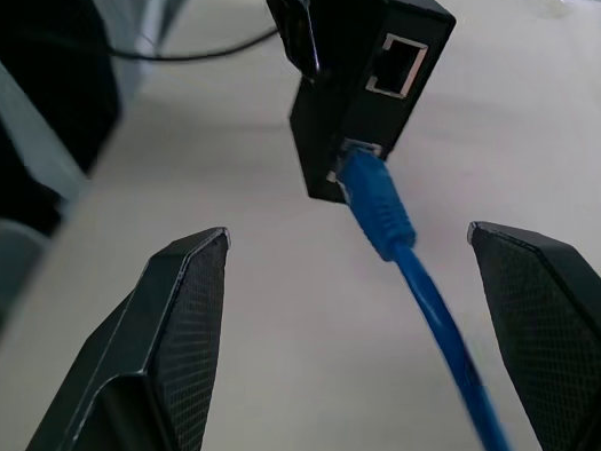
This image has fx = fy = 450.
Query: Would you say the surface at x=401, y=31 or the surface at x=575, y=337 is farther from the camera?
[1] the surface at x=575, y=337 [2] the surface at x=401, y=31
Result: 2
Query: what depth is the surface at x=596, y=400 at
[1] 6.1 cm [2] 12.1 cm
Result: 1
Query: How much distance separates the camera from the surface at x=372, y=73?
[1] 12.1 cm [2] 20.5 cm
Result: 1
